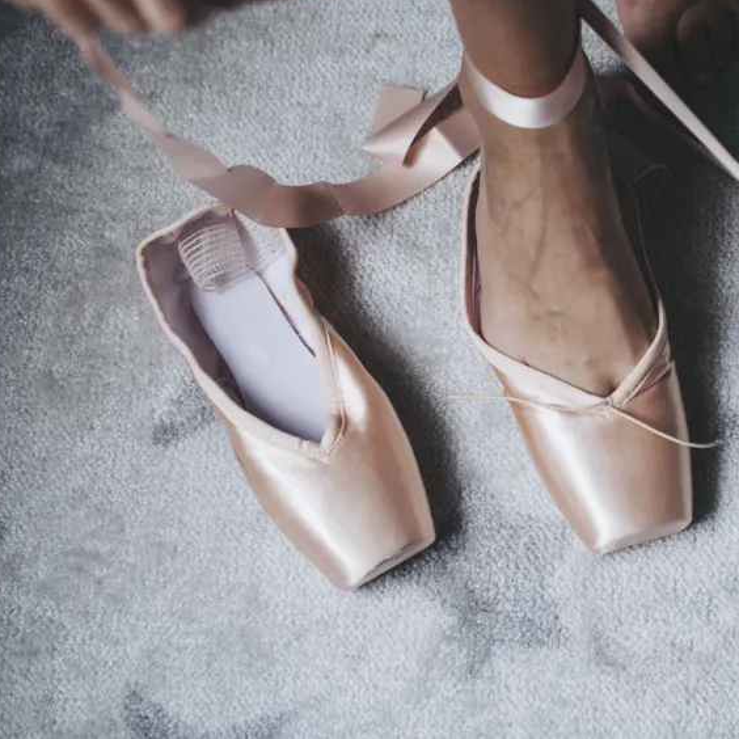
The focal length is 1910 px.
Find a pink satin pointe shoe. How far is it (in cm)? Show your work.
Location: (573, 422)
Opposite edges: (468, 64), (636, 543)
Apparent size = sqrt((636 - 468)^2 + (543 - 64)^2) = 508 px
Physical size: about 20.0 cm
Distance from the camera = focal length * physical size / apparent size = 1910 * 20.0 / 508 = 75.2 cm
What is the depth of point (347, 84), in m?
0.85
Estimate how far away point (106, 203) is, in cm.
83.1
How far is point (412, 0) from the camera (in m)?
0.87
